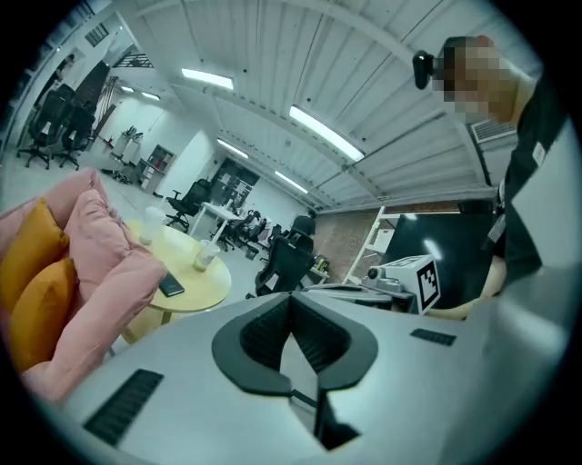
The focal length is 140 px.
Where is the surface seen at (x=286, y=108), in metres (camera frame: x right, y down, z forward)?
(-0.027, -2.111, 1.938)

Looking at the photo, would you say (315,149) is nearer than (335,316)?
No

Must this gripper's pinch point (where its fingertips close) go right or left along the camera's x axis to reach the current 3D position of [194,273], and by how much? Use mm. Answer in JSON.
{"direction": "left", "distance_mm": 406}

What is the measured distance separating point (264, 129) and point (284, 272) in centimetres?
321.7

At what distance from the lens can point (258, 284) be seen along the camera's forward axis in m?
1.401

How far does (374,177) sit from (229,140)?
4348mm

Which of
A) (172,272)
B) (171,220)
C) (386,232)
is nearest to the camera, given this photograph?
(172,272)

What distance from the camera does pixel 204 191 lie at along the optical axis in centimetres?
271.8

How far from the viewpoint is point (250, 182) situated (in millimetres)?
4414

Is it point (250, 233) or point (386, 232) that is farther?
point (250, 233)

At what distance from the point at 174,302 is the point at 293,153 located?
145.06 inches

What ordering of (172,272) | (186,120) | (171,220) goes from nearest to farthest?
1. (172,272)
2. (171,220)
3. (186,120)

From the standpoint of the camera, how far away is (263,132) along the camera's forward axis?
2.932 metres

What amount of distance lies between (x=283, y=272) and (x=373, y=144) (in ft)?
7.493

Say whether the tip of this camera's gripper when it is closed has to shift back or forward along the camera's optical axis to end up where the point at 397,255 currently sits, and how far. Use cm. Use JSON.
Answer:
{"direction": "forward", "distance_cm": 73.6}

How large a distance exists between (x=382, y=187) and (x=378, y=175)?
1.306 feet

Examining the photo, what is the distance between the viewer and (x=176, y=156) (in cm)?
298.1

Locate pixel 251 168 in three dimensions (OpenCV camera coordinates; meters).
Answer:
(-1.256, -2.061, 4.348)

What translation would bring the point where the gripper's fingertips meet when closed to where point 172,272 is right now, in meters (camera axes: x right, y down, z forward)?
(-0.443, 0.112, 0.301)

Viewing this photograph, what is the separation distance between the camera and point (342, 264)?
2735 millimetres

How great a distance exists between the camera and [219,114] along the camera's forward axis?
2.822 m

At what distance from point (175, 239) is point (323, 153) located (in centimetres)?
272.7

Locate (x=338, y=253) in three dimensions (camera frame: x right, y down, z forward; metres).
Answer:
(1.170, 0.580, 3.062)

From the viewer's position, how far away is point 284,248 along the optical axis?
1.348 meters

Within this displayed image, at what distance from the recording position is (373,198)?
2.864 metres

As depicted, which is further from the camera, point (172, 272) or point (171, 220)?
point (171, 220)

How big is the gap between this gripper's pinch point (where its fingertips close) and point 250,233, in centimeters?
401.5
